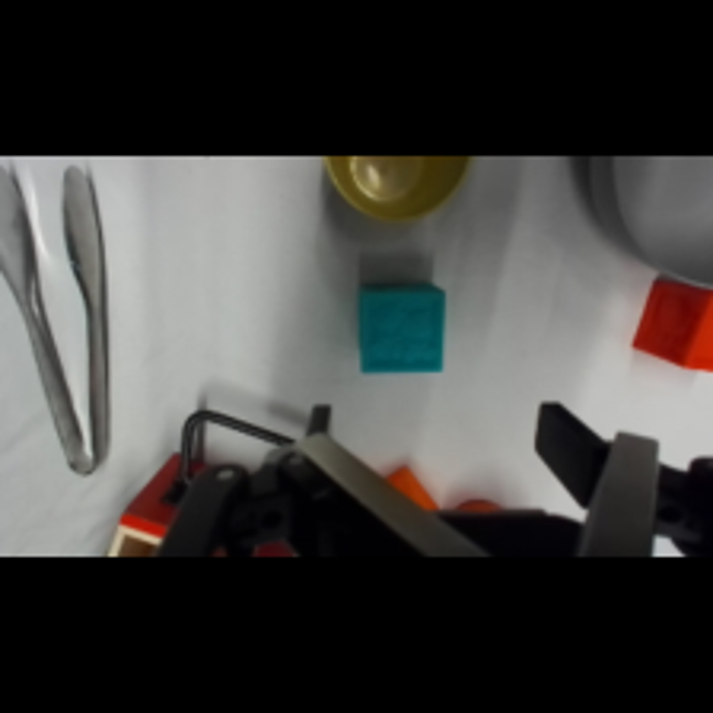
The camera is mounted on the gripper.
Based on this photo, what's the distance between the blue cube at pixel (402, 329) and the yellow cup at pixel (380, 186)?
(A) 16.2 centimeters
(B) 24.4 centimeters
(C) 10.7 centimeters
C
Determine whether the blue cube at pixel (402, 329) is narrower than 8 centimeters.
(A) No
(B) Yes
B
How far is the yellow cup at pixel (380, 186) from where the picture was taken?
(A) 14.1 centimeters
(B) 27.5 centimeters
B
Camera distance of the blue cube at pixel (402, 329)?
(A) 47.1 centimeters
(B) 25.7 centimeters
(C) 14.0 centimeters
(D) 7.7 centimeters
B
